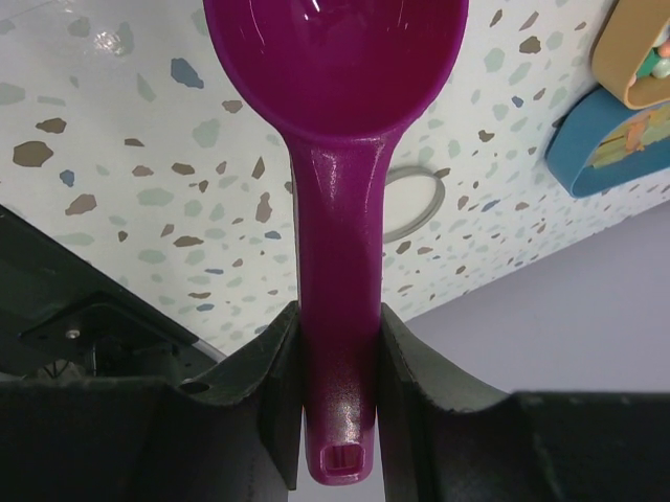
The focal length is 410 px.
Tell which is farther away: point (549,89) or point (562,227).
point (562,227)
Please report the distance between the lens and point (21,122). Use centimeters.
19.4
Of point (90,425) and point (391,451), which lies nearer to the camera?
point (90,425)
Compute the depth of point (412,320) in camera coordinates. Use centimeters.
63.4
